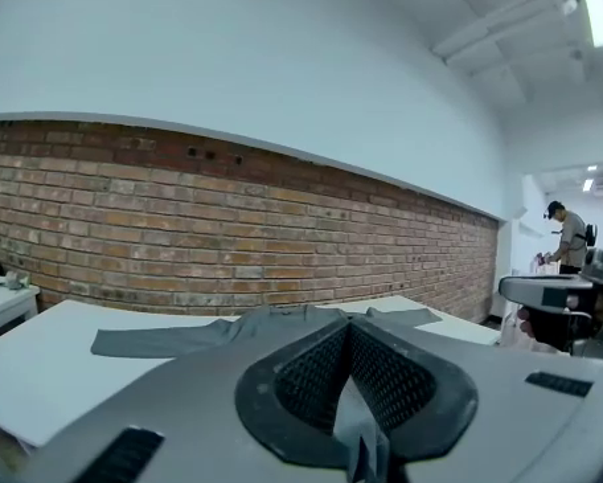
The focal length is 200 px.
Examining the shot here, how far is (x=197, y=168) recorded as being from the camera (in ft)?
2.507

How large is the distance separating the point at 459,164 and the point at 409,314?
1.294 metres

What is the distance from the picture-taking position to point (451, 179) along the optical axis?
3.766 ft

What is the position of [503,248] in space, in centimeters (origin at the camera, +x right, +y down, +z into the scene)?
(261.8, 15.6, 179.9)

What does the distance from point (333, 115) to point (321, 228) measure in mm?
540

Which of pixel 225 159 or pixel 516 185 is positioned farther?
pixel 516 185

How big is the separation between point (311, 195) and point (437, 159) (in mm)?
934

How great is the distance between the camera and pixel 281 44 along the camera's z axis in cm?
67.1

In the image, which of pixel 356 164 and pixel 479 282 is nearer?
pixel 356 164

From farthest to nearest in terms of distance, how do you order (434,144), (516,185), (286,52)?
(516,185) > (434,144) > (286,52)

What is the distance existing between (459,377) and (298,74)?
1.033 metres

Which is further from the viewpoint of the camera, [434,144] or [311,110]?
[434,144]

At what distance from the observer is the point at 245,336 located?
61.4 cm

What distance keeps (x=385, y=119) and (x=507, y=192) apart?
2406 mm

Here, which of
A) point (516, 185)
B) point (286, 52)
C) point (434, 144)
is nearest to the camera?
point (286, 52)

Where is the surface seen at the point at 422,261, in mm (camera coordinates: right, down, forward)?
(864, 160, 1265)

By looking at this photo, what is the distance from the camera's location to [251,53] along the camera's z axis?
2.102 ft

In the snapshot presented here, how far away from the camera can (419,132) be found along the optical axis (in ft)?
3.289

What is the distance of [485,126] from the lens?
1.428 metres

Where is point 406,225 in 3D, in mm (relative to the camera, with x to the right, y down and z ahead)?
(686, -98, 1180)

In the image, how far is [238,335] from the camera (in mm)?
618

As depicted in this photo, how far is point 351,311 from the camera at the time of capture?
2.821ft

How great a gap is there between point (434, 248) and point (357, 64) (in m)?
1.372
